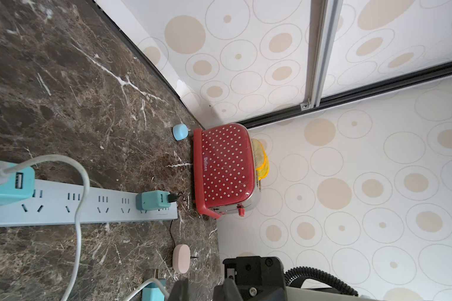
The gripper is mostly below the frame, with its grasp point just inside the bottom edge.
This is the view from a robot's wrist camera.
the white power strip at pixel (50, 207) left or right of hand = Left.
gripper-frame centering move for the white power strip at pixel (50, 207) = Left 16.3 cm, then down 3.5 cm.
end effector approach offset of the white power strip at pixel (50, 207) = 11.4 cm.
